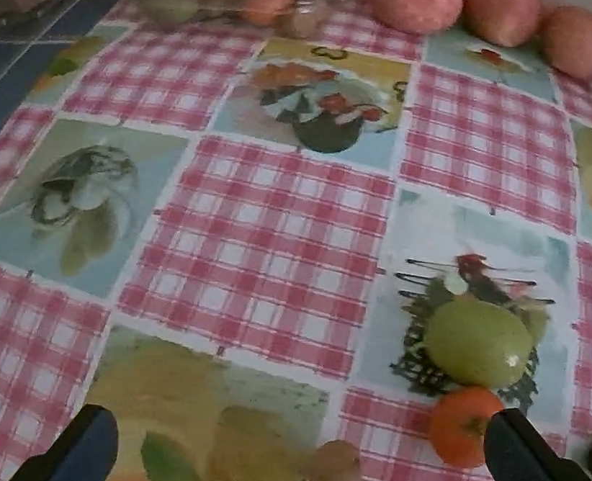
Where in the image can you see a green fruit? Answer: (480, 340)
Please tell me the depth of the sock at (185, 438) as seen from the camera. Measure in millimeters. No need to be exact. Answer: no sock in this image
Work out how far the small brown fruit at (336, 466) is from the camera's viewpoint. Measure in millimeters. No need to be exact. Answer: 162 mm
